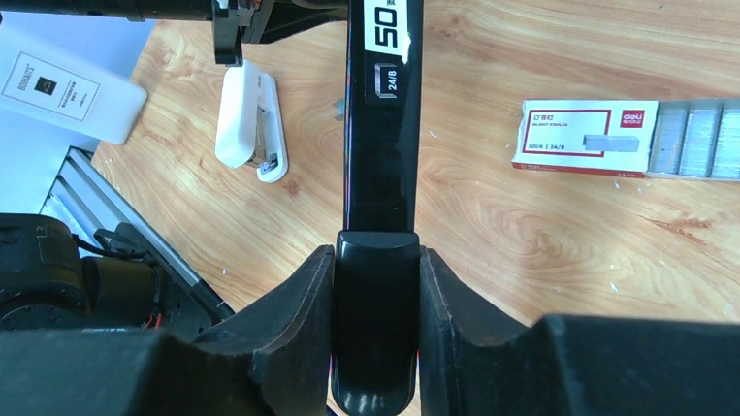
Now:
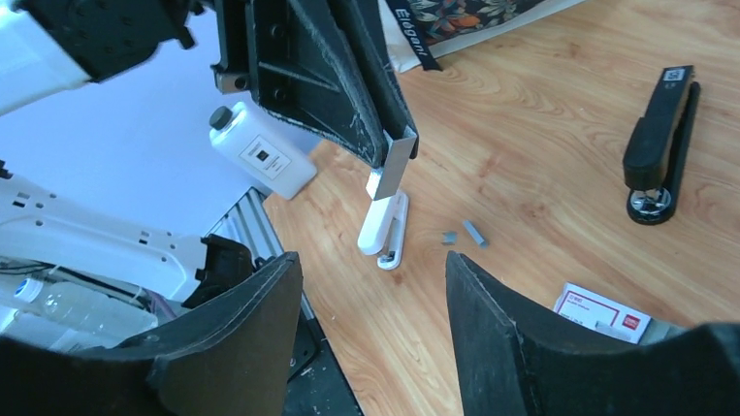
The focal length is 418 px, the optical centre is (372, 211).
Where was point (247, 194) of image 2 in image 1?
[68, 158]
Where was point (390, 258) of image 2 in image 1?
[273, 164]
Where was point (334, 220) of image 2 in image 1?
[187, 146]
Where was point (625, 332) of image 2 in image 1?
[627, 135]
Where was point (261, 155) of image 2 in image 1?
[43, 86]
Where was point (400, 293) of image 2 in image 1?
[301, 205]
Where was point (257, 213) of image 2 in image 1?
[88, 177]
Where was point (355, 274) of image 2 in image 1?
[235, 205]
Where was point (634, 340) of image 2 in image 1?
[645, 147]
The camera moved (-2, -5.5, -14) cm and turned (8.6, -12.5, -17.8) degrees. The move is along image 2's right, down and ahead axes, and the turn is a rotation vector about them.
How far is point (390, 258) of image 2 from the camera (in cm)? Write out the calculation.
Same point in image 1: (273, 164)
Lens distortion: small
Without the rotation = (273, 164) rotated by (-8.6, 12.5, 17.8) degrees = (374, 213)
Parallax in y = 213 - 258 = -45 px
Pixels from centre = 213 - 211 = 2 px
Depth = (focal length * move down - pixels from centre * move ahead) / parallax = (418 * (-5.5) - 2 * (-14)) / (-45) = (-2299 - (-28)) / (-45) = -2271 / (-45) = 50.5 cm
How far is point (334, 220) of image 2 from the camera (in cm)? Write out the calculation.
Same point in image 1: (187, 146)
Lens distortion: small
Without the rotation = (187, 146) rotated by (-8.6, 12.5, 17.8) degrees = (306, 175)
Parallax in y = 175 - 220 = -45 px
Pixels from centre = 175 - 211 = -36 px
Depth = (focal length * move down - pixels from centre * move ahead) / parallax = (418 * (-5.5) - (-36) * (-14)) / (-45) = (-2299 - 504) / (-45) = -2803 / (-45) = 62.3 cm
